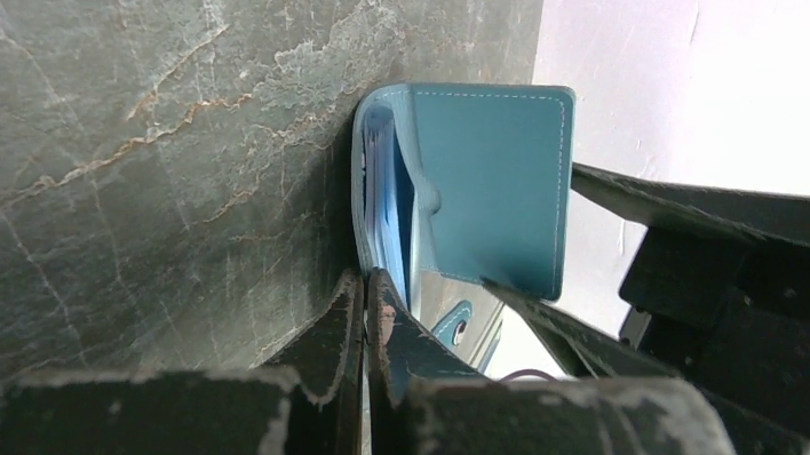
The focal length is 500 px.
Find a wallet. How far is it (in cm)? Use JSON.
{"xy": [460, 146], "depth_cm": 19.7}
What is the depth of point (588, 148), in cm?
61.4
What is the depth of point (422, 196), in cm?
21.6
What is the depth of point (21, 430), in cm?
3.1
